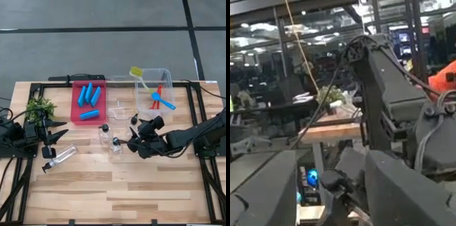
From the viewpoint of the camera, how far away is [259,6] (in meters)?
4.794

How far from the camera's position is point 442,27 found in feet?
14.911

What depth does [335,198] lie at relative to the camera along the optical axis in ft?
1.495

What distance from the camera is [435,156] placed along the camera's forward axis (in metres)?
0.394

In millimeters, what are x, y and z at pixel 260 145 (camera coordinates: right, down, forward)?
(-1193, 462, 4819)

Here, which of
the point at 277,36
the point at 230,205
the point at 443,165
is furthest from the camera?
the point at 277,36

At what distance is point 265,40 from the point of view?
484.8 centimetres

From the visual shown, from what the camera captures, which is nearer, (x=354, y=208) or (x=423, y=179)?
(x=423, y=179)

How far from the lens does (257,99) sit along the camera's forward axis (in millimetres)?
4421

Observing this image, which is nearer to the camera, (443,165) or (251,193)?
(251,193)

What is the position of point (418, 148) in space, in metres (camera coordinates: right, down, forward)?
(0.082, 0.039, 0.392)

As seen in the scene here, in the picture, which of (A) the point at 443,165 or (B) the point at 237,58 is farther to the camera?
(B) the point at 237,58

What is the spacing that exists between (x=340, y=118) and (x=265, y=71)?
298.9 centimetres

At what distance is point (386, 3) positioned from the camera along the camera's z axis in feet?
14.674

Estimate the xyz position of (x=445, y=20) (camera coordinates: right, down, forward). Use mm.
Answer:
(1288, -1184, 4533)

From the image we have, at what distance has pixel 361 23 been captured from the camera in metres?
4.702

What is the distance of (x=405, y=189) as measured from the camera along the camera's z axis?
80 mm

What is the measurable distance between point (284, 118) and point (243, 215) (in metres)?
4.729

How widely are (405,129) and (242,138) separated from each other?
466.5 centimetres

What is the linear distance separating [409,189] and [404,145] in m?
0.330

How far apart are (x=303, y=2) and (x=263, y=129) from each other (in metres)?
1.867

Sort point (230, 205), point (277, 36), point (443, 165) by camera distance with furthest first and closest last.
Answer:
point (277, 36) > point (443, 165) > point (230, 205)

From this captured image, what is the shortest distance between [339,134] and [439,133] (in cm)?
157.5
